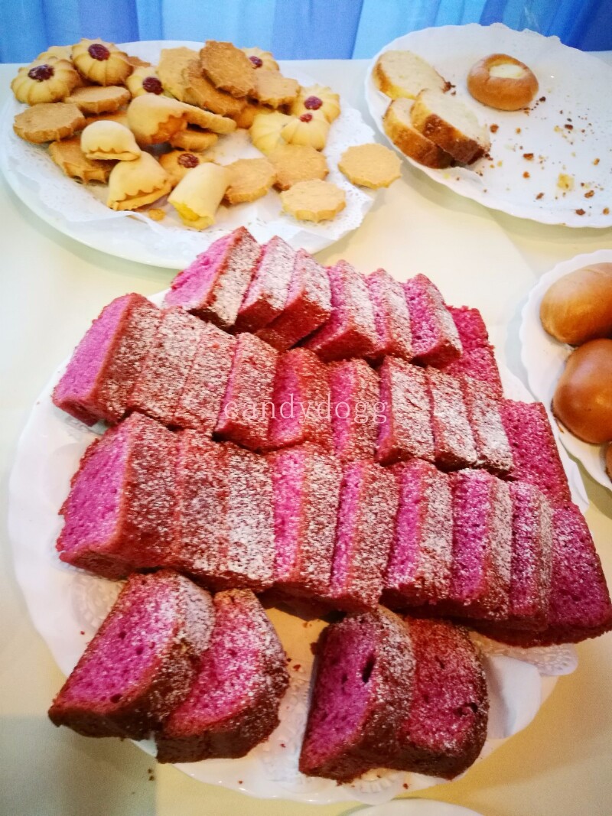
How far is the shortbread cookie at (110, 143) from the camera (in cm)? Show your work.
Edge pixels: (80, 149), (142, 151)
Real size: about 5.1 cm
Size in pixels = sqrt((142 - 80)^2 + (151 - 149)^2) = 62 px
Focal length: about 640 px
Depth = focal length * real size / size in pixels = 640 * 5.1 / 62 = 52.6 cm
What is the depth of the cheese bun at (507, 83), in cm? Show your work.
Edge pixels: (466, 82), (538, 83)
Real size: about 7.9 cm
Size in pixels = sqrt((538 - 466)^2 + (83 - 82)^2) = 72 px
Depth = focal length * real size / size in pixels = 640 * 7.9 / 72 = 70.2 cm
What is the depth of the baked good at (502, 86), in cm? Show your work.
Edge pixels: (467, 83), (538, 83)
Real size: about 7.9 cm
Size in pixels = 538 - 467 = 71 px
Depth = focal length * real size / size in pixels = 640 * 7.9 / 71 = 71.2 cm
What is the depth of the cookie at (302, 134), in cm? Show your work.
Edge pixels: (282, 128), (328, 138)
Real size: about 4.3 cm
Size in pixels = sqrt((328 - 282)^2 + (138 - 128)^2) = 47 px
Depth = focal length * real size / size in pixels = 640 * 4.3 / 47 = 58.6 cm
